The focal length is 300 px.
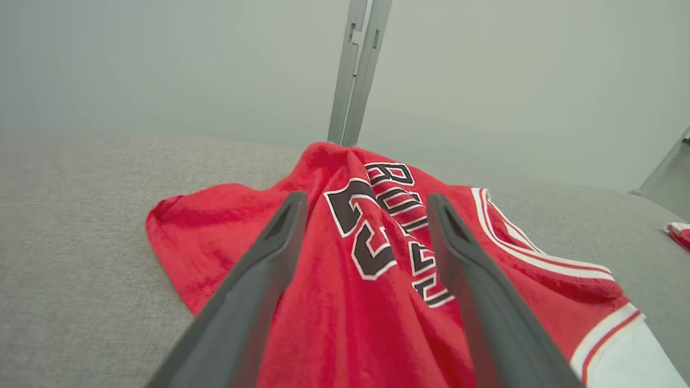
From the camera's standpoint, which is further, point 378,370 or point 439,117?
point 439,117

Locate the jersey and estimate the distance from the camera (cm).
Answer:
(364,281), 20.4 cm

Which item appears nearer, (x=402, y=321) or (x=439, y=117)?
(x=402, y=321)

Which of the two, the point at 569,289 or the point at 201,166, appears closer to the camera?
the point at 569,289

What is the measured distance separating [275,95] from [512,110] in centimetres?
56.3

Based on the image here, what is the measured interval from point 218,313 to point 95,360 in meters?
0.159

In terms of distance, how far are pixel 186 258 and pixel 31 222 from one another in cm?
13.4

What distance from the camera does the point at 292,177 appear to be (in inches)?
11.20

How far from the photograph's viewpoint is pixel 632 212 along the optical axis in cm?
43.4

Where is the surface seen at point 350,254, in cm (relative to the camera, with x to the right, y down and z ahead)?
(0.4, 4.4, 21.9)

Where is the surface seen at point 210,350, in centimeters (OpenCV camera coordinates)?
(-2.6, 3.1, 6.0)

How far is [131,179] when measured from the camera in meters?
0.289

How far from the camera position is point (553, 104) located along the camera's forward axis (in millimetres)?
707

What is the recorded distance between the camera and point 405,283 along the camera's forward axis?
0.659 feet

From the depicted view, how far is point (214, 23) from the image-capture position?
21.78 inches

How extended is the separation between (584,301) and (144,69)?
2.545ft

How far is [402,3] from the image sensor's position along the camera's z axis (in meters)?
0.555

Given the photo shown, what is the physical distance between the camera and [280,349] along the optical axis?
17.1 centimetres
